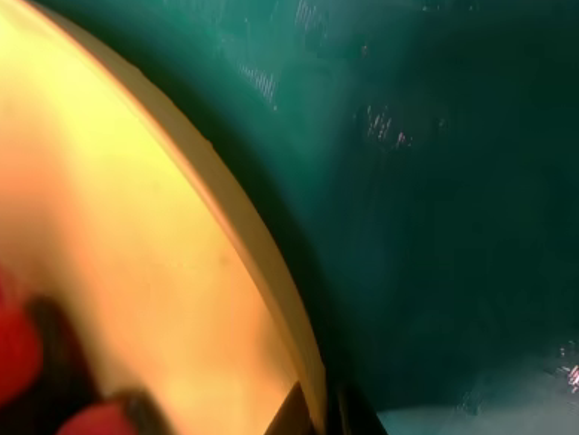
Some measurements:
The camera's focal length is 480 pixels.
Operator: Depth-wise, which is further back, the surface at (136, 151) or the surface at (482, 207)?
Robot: The more distant is the surface at (136, 151).
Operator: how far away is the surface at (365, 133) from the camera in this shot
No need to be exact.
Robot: Looks like 8 centimeters.
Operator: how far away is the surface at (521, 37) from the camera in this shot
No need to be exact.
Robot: Around 6 centimeters.
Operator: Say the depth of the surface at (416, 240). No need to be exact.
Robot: Estimated at 8 centimeters.
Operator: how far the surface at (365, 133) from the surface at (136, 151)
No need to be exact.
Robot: I'd say 5 centimeters.
